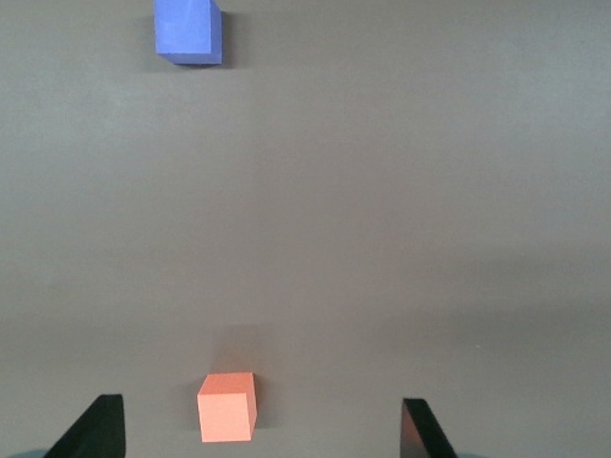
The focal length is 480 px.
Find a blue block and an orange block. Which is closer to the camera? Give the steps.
Blue block: at (187, 18), depth ≈ 50.1 cm
Orange block: at (225, 397), depth ≈ 56.9 cm
Compare the depths: 50.1 < 56.9
Closer: blue block
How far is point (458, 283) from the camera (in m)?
0.598
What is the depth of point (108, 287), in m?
0.611
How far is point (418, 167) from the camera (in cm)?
57.6
